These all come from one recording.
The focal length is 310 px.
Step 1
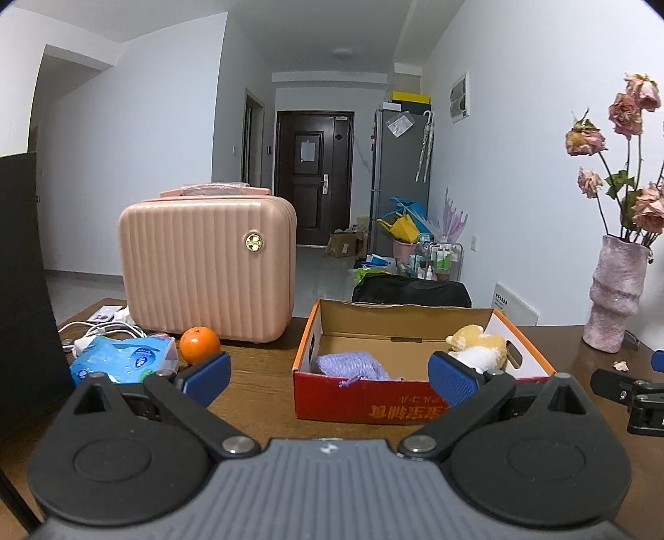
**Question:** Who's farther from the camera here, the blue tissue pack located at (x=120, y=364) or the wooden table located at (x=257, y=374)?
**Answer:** The wooden table

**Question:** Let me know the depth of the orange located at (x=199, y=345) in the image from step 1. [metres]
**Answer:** 0.412 metres

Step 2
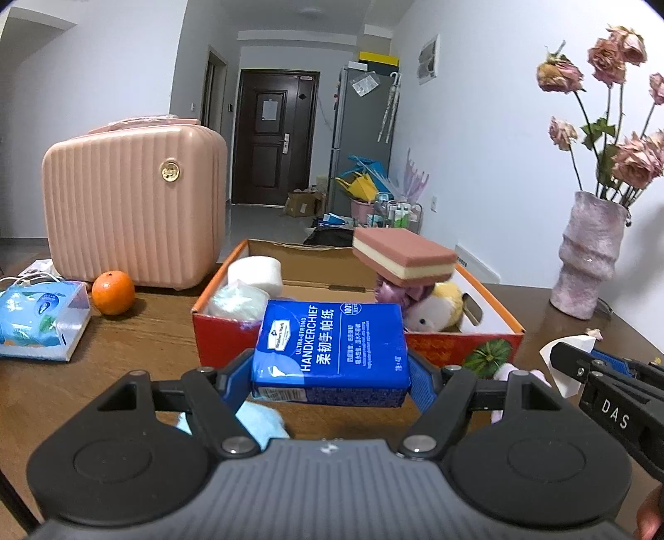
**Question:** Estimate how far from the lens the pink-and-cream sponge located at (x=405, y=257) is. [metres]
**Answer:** 0.271 metres

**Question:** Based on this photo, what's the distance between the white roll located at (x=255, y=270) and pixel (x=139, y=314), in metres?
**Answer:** 0.190 metres

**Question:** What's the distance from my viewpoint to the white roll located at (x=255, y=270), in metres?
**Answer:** 0.308 metres

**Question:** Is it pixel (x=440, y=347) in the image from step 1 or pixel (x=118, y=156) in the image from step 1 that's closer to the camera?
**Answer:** Pixel (x=440, y=347) in the image from step 1

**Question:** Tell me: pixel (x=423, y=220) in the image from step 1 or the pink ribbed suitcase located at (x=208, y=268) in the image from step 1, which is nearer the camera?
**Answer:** The pink ribbed suitcase located at (x=208, y=268) in the image from step 1

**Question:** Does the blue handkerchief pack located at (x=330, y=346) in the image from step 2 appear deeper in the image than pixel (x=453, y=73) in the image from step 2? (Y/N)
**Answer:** N

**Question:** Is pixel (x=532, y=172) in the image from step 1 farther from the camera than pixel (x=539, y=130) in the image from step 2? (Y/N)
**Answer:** Y

